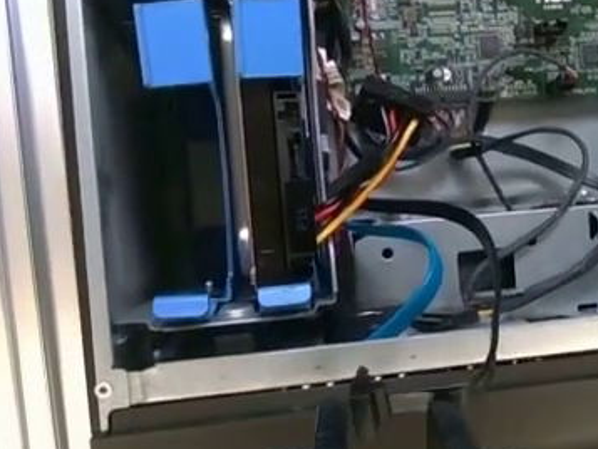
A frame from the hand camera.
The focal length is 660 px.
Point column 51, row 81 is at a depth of 37.1 cm.
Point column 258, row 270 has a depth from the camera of 21.4 cm.
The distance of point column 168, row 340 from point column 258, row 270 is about 3.5 cm.
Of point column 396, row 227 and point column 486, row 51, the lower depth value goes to point column 396, row 227.
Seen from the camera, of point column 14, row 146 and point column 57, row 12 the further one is point column 14, row 146.
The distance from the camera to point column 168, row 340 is 20.6 cm.
